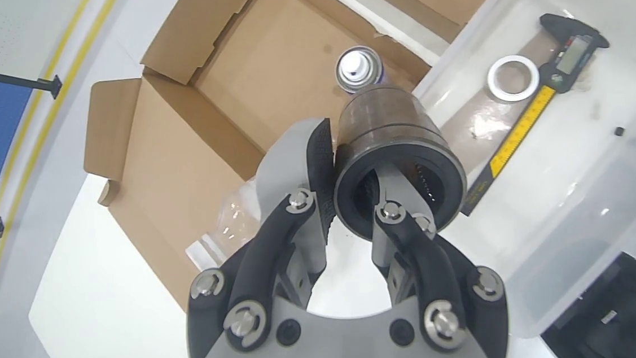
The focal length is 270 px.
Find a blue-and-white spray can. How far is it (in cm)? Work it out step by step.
Location: (358, 65)
Opposite edges: (335, 78), (380, 59)
Size in pixels = √((380 − 335)² + (78 − 59)²) = 49 px
Physical size ≈ 4.3 cm
Distance from the camera = focal length × physical size ÷ size in pixels = 270 × 4.3 ÷ 49 = 23.7 cm
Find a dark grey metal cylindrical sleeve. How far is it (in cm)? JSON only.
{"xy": [393, 148], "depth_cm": 11.0}
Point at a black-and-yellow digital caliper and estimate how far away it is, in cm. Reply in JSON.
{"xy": [531, 118], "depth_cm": 27.7}
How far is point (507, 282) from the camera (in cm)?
28.4
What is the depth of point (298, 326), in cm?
6.2
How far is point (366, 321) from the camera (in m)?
0.06
